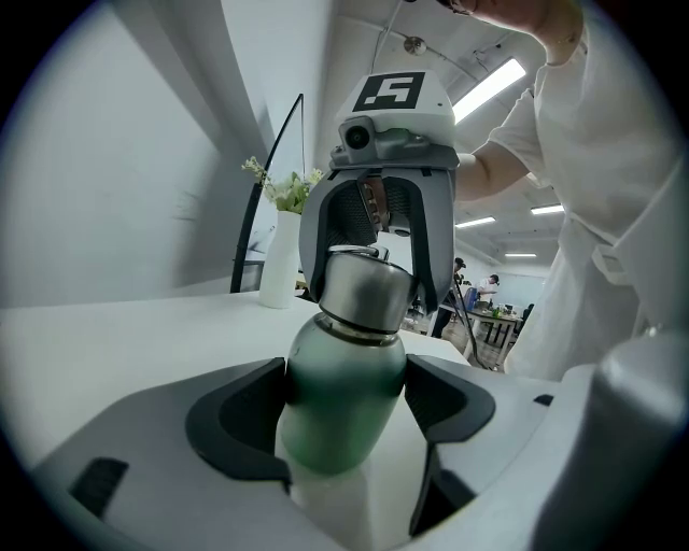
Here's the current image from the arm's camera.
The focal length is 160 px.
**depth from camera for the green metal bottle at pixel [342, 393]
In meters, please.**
0.075 m

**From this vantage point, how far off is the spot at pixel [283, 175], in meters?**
0.796 m

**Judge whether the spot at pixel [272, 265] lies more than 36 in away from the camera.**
no

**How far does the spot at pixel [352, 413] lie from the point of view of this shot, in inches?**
2.9 in

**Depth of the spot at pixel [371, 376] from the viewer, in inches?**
3.0 in

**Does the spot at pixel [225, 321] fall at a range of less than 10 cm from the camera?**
no

